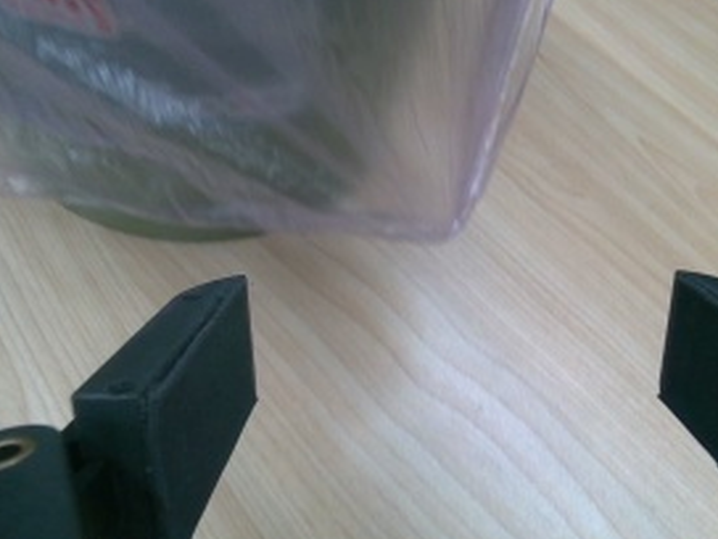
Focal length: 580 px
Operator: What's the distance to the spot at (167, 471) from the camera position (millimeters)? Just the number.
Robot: 69
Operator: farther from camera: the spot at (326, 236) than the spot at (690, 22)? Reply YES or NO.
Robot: NO
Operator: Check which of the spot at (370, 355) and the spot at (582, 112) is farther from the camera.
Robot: spot at (582, 112)
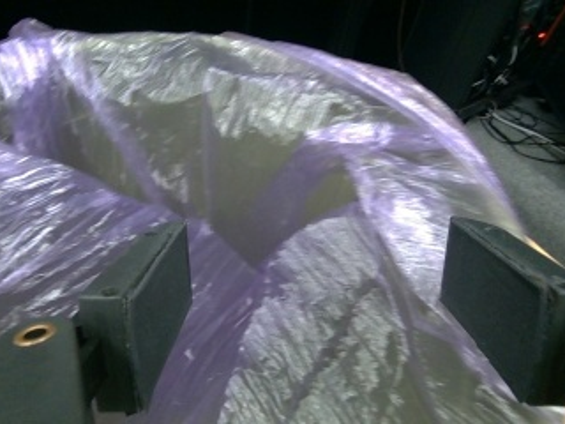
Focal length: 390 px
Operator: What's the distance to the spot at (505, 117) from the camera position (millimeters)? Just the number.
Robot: 1714
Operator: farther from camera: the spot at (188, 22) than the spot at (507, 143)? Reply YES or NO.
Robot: NO
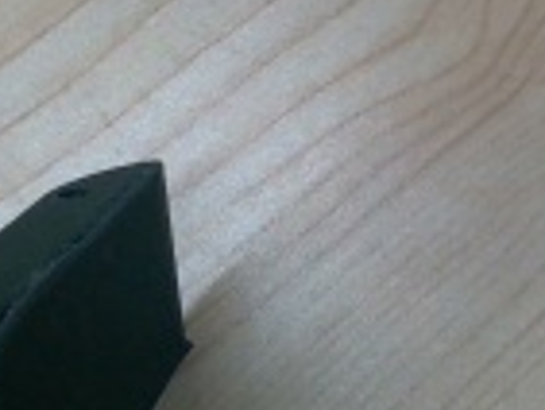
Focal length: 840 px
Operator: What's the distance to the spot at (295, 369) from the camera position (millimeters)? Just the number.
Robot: 102
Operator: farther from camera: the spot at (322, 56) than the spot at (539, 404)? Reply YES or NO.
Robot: YES
